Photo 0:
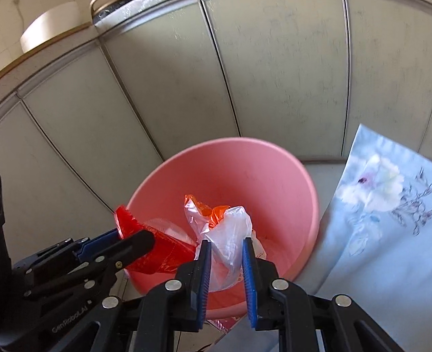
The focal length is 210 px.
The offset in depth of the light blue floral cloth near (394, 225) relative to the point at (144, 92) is -55.6 cm.
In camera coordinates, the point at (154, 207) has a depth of 27.8 cm.
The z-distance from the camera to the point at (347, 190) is 18.4 cm.
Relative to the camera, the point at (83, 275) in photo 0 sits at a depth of 9.4 cm.
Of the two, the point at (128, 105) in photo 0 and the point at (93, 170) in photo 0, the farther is the point at (128, 105) in photo 0.
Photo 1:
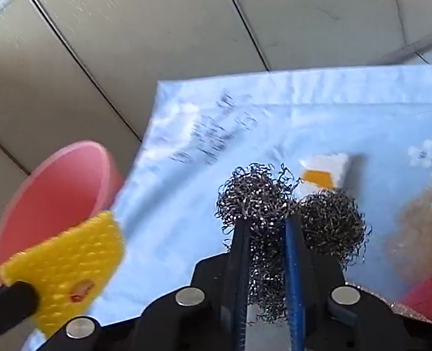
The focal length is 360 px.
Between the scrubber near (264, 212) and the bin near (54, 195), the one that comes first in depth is the scrubber.
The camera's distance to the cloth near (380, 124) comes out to 25.5 cm.
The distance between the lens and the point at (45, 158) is 98.2 cm.
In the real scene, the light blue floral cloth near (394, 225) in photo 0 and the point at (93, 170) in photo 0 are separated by 68.9 cm, point to point.
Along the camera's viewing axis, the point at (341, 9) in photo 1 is 77.7 cm out.
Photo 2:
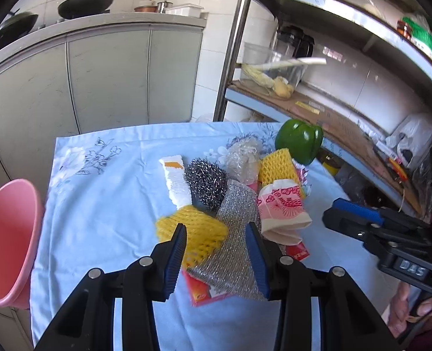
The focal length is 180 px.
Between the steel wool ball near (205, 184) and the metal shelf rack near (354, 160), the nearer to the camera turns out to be the steel wool ball.
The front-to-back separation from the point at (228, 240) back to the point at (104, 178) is 6.2 cm.
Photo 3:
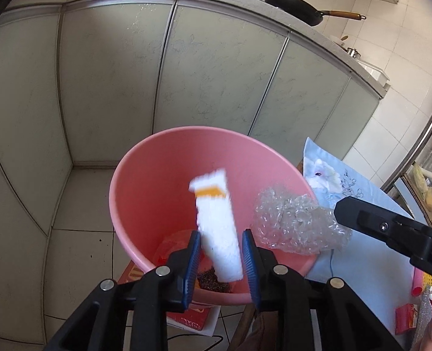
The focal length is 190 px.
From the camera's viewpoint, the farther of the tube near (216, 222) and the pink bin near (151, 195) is the pink bin.
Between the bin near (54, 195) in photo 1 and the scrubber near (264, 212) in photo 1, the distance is 45.0 cm.
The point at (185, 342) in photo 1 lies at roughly 7.3 cm from the camera.
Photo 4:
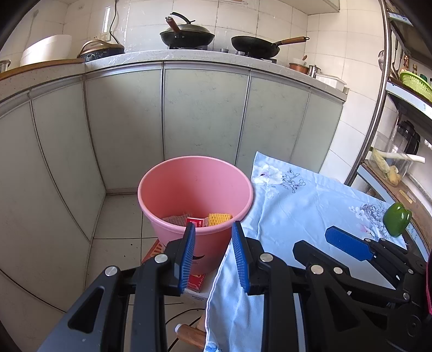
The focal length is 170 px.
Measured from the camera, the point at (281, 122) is 87.4 cm away.
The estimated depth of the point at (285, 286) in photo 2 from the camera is 6.2 cm.
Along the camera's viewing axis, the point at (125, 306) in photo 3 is 5.9 cm out.
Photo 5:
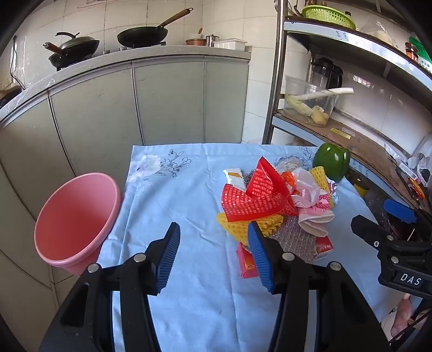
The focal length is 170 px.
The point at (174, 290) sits 16.4 cm from the camera.
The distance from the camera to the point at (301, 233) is 18.5 cm.
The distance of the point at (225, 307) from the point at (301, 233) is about 12.9 cm.
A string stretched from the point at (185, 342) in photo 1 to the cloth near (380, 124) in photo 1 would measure 23.8 cm.
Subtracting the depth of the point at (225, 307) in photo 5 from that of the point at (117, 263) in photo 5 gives 2.4 cm.
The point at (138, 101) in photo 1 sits 89.7 cm from the camera.
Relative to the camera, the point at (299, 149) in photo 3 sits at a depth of 92.4 cm.
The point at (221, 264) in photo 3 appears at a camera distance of 11.7 cm.
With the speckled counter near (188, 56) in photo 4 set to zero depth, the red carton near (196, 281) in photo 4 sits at -19.4 cm.
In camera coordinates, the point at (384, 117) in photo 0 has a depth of 54.7 cm.
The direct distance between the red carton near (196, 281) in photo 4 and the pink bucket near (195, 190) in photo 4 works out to 24.3 cm.
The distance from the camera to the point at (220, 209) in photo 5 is 26.3 cm.
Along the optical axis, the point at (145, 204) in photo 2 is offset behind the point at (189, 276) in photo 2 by 7.3 cm.
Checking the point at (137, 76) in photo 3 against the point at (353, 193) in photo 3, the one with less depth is the point at (353, 193) in photo 3.
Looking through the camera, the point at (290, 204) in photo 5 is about 19.3 cm away.
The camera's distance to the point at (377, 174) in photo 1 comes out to 23.6 cm.
